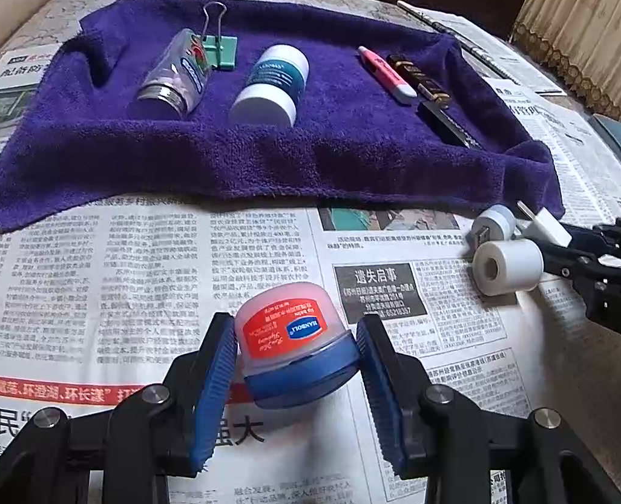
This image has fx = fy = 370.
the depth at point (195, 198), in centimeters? Approx. 17.8 cm
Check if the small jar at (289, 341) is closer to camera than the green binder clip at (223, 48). Yes
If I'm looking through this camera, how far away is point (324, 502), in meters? Approx. 0.113 m
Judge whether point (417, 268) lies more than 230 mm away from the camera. No
